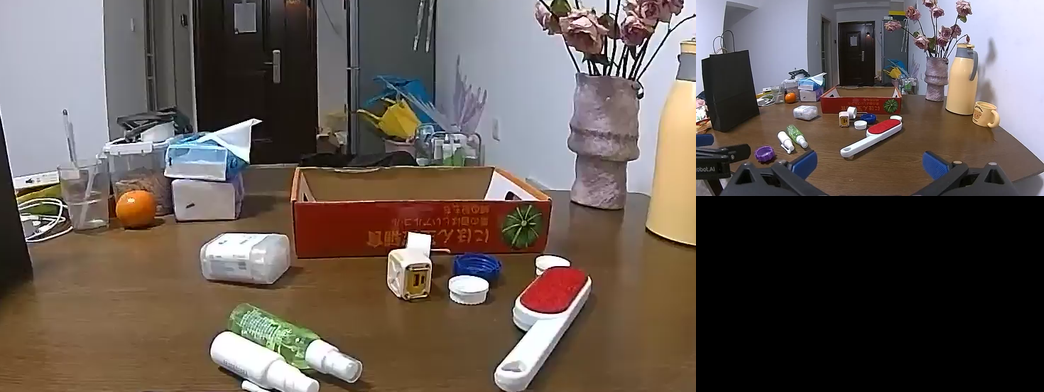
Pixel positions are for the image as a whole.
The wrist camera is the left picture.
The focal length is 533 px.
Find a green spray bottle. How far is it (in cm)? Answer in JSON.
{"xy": [289, 341], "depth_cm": 41.0}
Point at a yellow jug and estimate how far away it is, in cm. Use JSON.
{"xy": [692, 146], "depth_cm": 64.7}
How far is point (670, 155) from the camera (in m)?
0.68
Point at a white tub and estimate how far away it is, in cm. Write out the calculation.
Position in the image: (244, 257)
Opposite edges: (199, 259), (292, 259)
Size in pixels = 292 − 199 = 93 px
Actual size ≈ 10.3 cm
Distance = focal length × actual size ÷ size in pixels = 533 × 10.3 ÷ 93 = 59.0 cm
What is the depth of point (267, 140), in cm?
506.8
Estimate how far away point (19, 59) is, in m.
2.58
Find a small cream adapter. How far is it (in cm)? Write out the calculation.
Position in the image: (409, 276)
Opposite edges: (387, 266), (432, 266)
Size in pixels = 432 − 387 = 45 px
Actual size ≈ 4.8 cm
Distance = focal length × actual size ÷ size in pixels = 533 × 4.8 ÷ 45 = 56.9 cm
